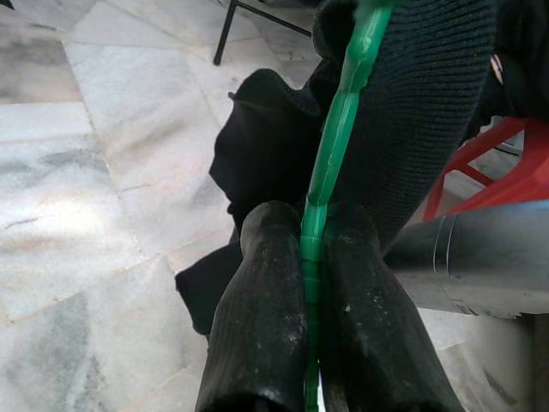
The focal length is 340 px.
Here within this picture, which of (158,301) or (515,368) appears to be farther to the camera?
(515,368)

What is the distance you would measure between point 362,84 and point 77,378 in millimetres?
778

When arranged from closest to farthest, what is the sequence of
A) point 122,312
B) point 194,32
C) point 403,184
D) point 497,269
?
point 403,184 < point 497,269 < point 122,312 < point 194,32

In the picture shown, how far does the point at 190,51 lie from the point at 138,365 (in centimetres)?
92.6

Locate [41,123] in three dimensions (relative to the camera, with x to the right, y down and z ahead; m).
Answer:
(-0.596, -0.216, 0.867)

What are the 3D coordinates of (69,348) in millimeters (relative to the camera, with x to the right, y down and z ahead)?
(-402, 273, 665)

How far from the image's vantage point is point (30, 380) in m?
0.628

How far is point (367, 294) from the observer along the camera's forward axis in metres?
0.061

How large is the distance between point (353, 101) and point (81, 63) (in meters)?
1.145

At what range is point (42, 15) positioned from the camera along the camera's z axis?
1.024 metres

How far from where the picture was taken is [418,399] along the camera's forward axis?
0.064 metres

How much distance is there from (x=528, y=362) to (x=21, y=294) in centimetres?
127.7

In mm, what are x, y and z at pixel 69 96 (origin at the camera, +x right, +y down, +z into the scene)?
(-557, -301, 920)

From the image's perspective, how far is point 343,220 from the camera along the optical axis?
3.12 inches

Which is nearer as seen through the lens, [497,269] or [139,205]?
[497,269]

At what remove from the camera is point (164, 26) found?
113.7 centimetres

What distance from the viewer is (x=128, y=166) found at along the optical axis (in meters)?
0.873

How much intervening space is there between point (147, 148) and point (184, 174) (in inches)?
4.85

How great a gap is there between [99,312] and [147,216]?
0.234 m

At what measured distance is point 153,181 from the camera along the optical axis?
872 mm

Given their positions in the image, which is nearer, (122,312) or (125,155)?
(122,312)

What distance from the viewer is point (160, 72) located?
1.038 metres

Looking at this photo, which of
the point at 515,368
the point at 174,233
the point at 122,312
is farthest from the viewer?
the point at 515,368
